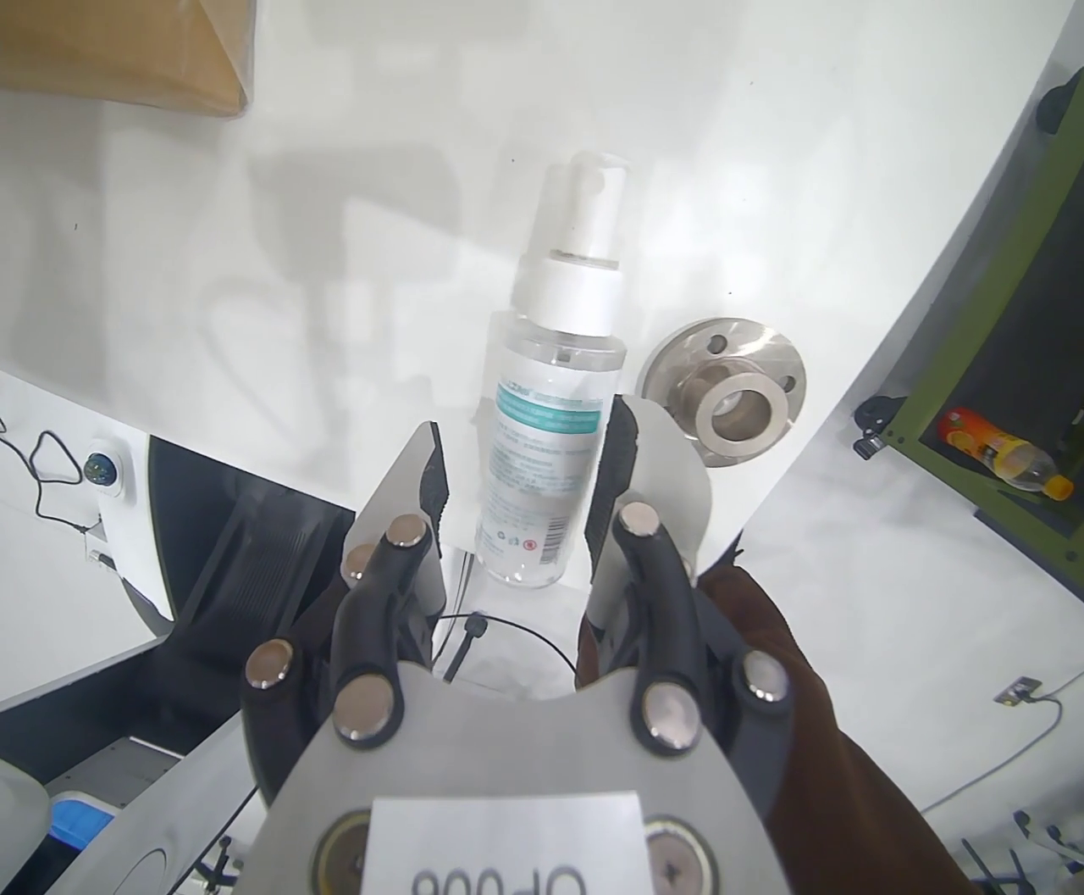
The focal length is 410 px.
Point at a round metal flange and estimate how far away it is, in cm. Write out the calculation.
Position in the image: (728, 377)
Edges: (681, 331), (780, 438)
Size in the image = sqrt((780 - 681)^2 + (438 - 331)^2) = 146 px
Actual size ≈ 4.9 cm
Distance from the camera = focal length * actual size / size in the image = 410 * 4.9 / 146 = 13.8 cm
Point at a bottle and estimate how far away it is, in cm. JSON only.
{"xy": [562, 358], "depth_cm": 9.3}
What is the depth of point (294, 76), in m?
0.123
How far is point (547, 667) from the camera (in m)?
1.149
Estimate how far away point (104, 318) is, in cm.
16.7
